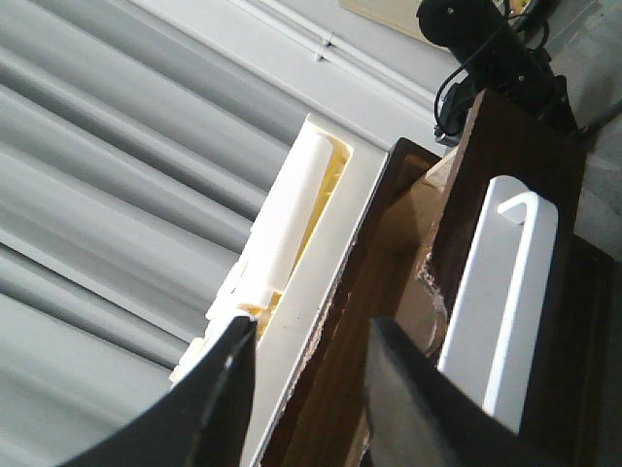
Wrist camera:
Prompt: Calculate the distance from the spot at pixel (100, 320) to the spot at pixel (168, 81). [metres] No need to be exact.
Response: 0.54m.

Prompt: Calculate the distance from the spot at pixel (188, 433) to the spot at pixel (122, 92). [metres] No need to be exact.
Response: 1.07m.

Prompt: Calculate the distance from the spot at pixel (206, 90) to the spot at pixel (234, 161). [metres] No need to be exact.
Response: 0.20m.

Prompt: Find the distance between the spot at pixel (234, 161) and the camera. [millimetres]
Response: 1050mm.

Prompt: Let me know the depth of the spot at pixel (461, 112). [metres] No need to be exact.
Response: 0.54m.

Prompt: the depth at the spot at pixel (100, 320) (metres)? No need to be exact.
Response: 0.76m.

